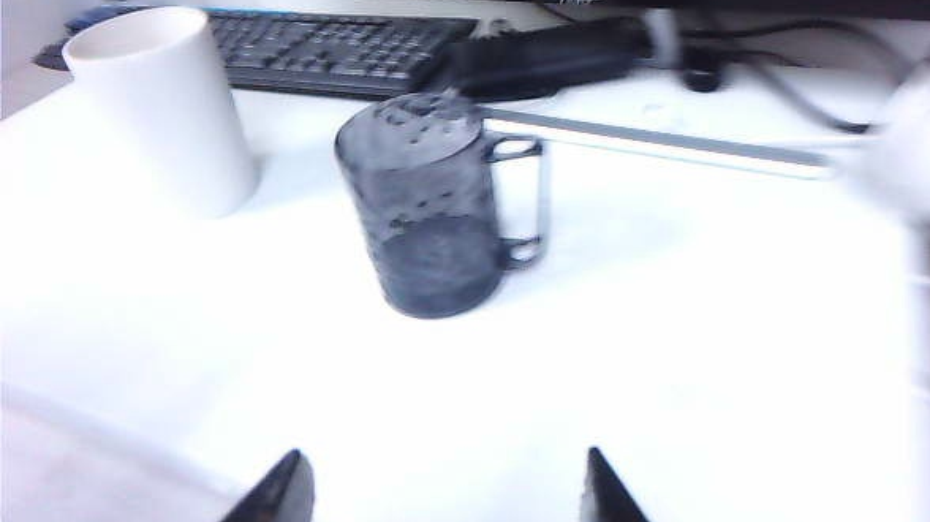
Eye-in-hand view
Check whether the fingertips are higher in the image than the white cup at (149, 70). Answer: no
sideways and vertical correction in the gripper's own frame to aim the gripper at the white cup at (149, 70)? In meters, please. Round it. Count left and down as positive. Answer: (0.21, 0.08)
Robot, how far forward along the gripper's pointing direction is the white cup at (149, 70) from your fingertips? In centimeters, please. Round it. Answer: 32
